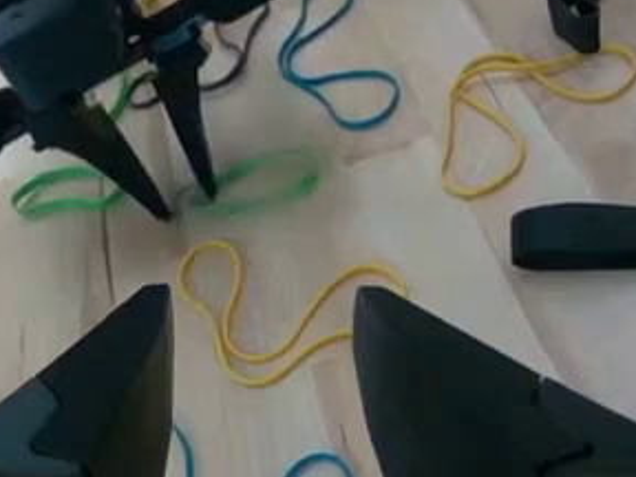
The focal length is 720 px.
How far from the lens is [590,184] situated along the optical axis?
31.7cm

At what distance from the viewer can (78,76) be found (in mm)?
276

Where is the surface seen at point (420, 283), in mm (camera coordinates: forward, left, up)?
(314, -41, -19)

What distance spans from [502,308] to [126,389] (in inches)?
9.66

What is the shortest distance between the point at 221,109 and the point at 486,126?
146mm

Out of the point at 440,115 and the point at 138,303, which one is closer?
the point at 138,303

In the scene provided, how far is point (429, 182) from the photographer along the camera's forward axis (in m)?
0.34

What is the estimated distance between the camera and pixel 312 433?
29.3 cm

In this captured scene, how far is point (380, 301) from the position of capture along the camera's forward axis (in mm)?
104

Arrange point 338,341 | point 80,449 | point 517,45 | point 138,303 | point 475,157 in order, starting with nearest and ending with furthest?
point 80,449, point 138,303, point 338,341, point 475,157, point 517,45

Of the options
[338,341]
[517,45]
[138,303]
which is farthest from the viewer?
[517,45]

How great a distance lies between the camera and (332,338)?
31.1 cm

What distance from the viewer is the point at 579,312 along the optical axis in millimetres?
290

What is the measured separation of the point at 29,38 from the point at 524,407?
0.25 m

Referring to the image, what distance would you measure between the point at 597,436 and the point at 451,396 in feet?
0.05

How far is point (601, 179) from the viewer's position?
1.035 feet

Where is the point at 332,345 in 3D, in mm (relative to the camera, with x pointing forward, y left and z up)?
(310, -5, -45)

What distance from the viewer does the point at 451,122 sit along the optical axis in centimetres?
35.4

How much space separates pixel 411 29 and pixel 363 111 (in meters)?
0.06

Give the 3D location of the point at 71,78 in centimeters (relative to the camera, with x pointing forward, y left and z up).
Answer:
(27.6, 10.0, 6.5)

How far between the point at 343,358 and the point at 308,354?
15 mm

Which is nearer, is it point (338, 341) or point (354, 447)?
point (354, 447)

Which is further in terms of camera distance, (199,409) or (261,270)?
(261,270)
